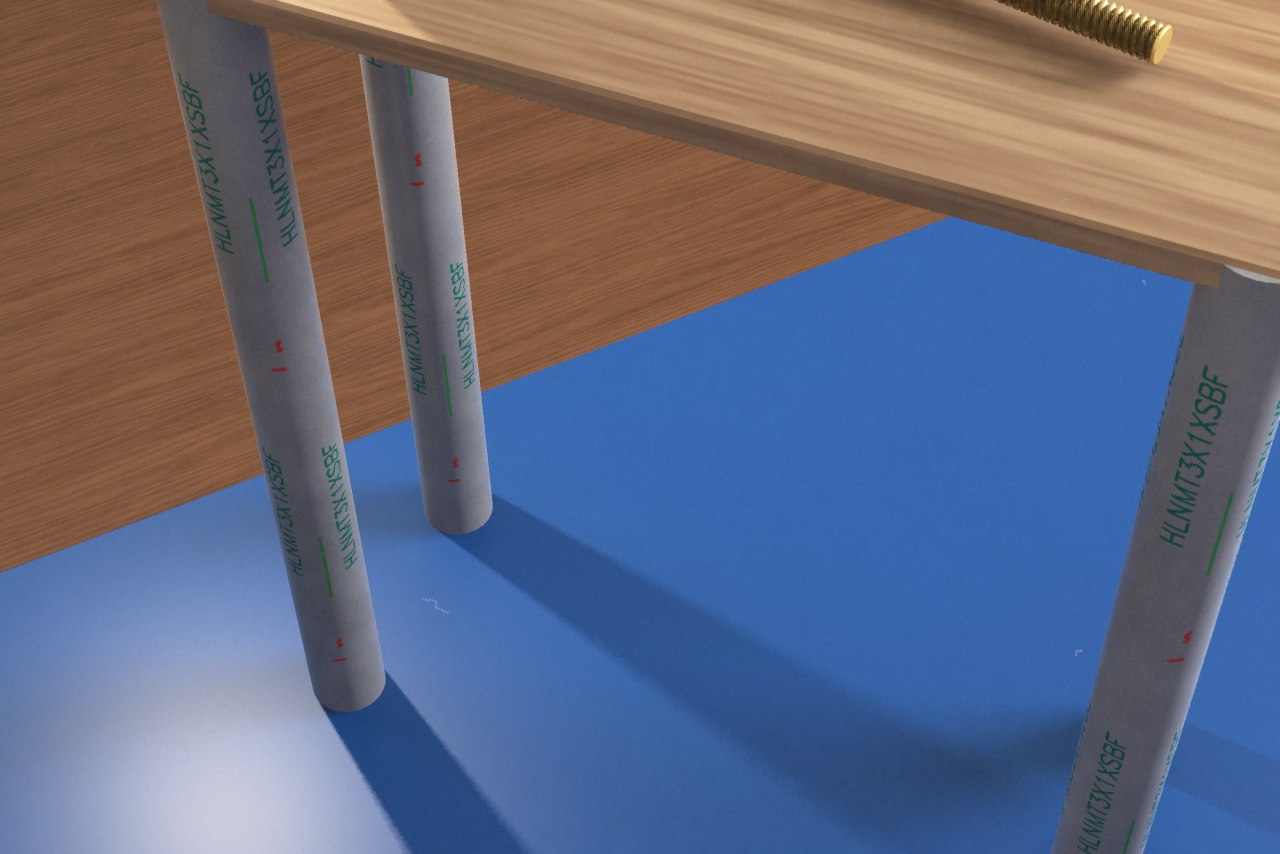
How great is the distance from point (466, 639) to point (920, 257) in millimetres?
217

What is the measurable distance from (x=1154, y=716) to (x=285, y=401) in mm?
215

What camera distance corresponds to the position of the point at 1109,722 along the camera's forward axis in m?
0.47

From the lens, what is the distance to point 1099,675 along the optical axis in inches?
18.44

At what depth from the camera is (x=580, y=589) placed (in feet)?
2.11

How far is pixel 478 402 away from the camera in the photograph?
62.3cm

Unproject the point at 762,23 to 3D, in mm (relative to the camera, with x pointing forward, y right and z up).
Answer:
(412, 24, 78)

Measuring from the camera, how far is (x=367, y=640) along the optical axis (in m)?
0.60

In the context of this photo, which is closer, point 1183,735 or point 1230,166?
point 1230,166

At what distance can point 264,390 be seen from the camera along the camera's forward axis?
1.683ft

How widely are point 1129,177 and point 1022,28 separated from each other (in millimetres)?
45

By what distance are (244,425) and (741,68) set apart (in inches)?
58.62

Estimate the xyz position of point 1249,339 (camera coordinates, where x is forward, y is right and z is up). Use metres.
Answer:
(0.375, 0.107, 0.015)

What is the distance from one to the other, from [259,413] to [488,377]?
135.9cm

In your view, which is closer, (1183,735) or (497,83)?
(497,83)

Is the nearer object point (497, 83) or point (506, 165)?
point (497, 83)

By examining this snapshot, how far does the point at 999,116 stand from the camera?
0.39 meters

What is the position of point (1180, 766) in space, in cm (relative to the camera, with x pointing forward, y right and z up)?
(59.8, 15.1, -9.5)

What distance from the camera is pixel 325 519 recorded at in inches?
21.68

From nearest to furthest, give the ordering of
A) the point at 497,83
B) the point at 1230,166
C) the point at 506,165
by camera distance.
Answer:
the point at 1230,166 → the point at 497,83 → the point at 506,165

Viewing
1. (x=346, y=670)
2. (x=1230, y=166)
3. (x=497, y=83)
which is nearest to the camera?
(x=1230, y=166)

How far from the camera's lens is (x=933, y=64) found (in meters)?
0.40

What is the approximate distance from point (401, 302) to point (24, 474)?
1.31 m
